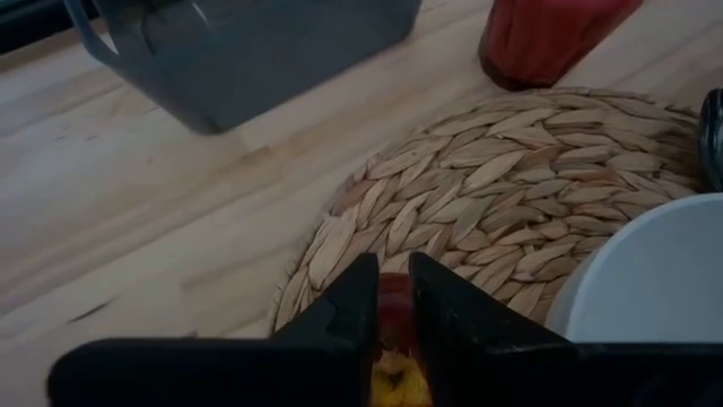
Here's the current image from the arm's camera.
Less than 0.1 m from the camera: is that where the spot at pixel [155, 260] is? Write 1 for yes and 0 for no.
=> 0
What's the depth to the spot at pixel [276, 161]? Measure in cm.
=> 23.0
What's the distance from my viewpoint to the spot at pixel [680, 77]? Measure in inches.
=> 9.8
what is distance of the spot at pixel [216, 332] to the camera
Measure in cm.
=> 20.1
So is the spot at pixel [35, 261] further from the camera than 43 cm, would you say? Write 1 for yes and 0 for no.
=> 0
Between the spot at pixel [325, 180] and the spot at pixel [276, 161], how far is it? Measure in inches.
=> 1.4
